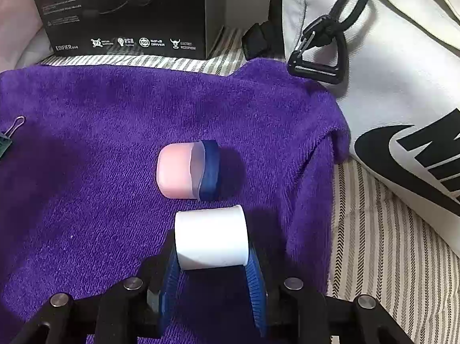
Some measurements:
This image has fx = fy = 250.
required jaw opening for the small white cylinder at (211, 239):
0.03 m
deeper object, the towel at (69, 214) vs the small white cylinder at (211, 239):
The towel
